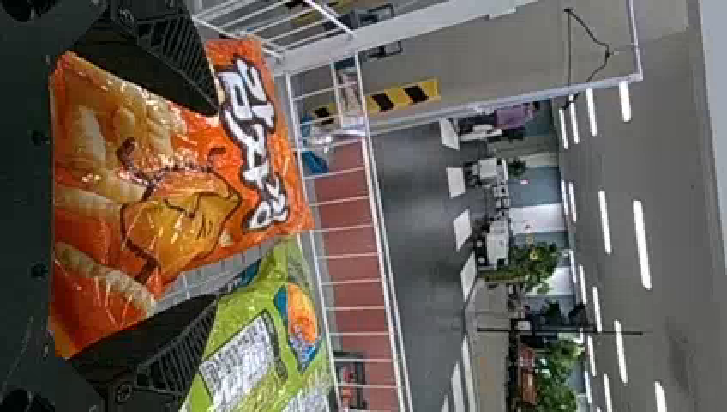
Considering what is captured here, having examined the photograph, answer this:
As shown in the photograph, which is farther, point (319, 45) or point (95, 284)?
point (319, 45)

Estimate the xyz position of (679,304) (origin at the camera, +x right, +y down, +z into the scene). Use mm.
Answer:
(3591, 1138, 4175)

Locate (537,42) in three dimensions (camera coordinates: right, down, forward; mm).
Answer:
(823, -769, 1745)

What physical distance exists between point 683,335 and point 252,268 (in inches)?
220.52

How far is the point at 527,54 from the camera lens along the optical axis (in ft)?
5.802

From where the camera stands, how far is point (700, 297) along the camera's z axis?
367.5cm

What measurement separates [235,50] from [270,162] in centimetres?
7.8

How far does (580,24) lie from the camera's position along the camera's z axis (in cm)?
167.1

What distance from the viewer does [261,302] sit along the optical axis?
260 millimetres

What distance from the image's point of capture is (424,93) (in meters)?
2.003

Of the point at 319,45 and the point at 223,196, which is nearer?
the point at 223,196

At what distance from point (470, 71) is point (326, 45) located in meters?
1.715

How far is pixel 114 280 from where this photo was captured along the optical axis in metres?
0.165

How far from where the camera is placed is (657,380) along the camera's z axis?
5.204 m

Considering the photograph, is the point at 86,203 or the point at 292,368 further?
the point at 292,368

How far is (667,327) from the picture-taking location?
4602 mm

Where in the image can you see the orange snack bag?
[198,184]

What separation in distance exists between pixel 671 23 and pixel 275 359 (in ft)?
6.756
